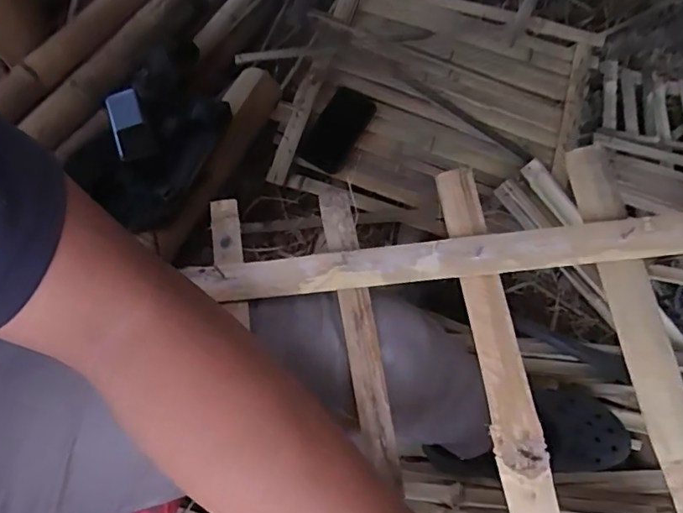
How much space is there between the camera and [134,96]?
76.7 cm

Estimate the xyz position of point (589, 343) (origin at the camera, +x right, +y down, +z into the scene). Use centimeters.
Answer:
(37.6, 13.4, 83.0)

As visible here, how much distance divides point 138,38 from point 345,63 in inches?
14.33

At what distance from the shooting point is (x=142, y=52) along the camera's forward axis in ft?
2.716

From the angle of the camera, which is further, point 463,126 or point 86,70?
point 463,126

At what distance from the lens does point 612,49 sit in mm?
1291

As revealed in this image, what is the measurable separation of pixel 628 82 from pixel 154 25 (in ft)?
3.287

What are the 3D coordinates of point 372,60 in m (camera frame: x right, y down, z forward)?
(0.056, -0.362, 0.986)

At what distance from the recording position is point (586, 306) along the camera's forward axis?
918mm

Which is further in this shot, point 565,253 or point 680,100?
point 680,100

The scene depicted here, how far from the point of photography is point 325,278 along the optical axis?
330 mm

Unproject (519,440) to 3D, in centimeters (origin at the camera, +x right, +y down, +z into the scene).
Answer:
(9.9, 10.3, 30.0)

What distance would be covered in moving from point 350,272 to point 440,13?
848 mm

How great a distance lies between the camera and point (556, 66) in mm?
1051

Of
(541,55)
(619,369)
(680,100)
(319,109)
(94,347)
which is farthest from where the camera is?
(680,100)

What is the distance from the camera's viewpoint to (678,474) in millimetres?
296

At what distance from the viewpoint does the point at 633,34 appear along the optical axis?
131.9cm

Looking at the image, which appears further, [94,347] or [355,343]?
[355,343]

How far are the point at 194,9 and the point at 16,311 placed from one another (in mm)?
831

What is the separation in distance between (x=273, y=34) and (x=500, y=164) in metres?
0.496

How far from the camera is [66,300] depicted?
0.228 meters

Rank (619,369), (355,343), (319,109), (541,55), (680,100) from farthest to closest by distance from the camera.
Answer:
(680,100)
(541,55)
(319,109)
(619,369)
(355,343)

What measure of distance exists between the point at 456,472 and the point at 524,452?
1.529 ft
